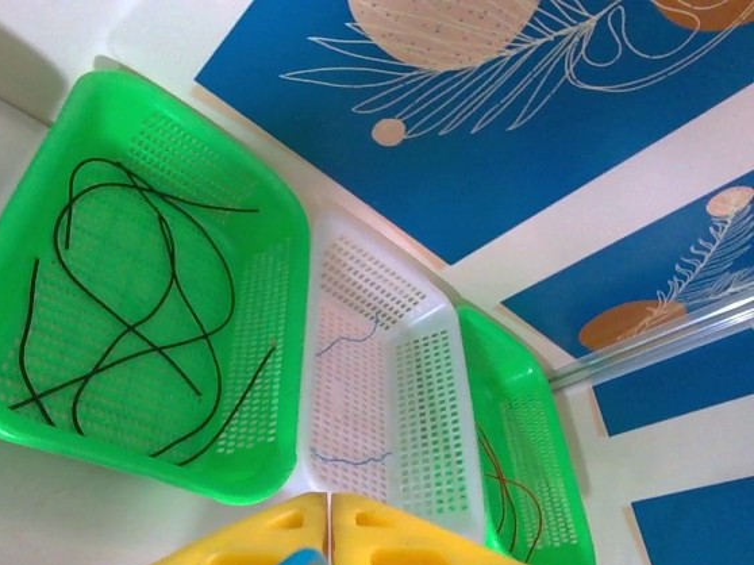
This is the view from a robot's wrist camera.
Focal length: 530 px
Using the wrist camera's axes, express the position of the white basket at (389, 422) relative to the green basket at (137, 406) as left/right, up/down and forward/back distances. Answer in inches. Positive means right and up and forward.
Answer:
+9.8, -2.2, +8.9
Does the green basket at (137, 406) measure under 20 in across? Reply YES or NO.
Answer:
YES
